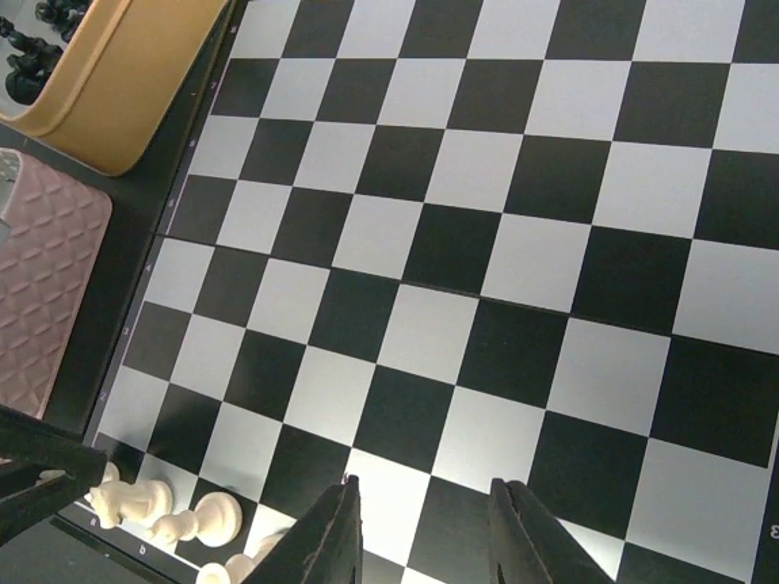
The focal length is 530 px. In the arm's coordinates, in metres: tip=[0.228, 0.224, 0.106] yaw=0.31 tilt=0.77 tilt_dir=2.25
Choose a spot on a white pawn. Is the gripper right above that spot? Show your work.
White pawn: at (214, 522)
Going straight down, the gripper lands at: (508, 491)
Offset right in the image ≈ -0.107 m
Offset up in the image ≈ -0.013 m
Image right, in the arm's axes = (cos(yaw), sin(yaw)) = (cos(0.31), sin(0.31)) = (0.952, 0.305)
Image up, in the arm's axes = (-sin(yaw), cos(yaw)) = (-0.305, 0.952)
Move = offset right * image right + offset up * image up = -0.107 * (0.952, 0.305) + (-0.013) * (-0.305, 0.952) = (-0.098, -0.045) m
Goal = tip + move = (0.228, 0.224) + (-0.098, -0.045) = (0.130, 0.179) m
Length of the move = sqrt((-0.098)^2 + (-0.045)^2) = 0.108 m
Lined up (within 0.02 m)? 0.108 >= 0.02, so no
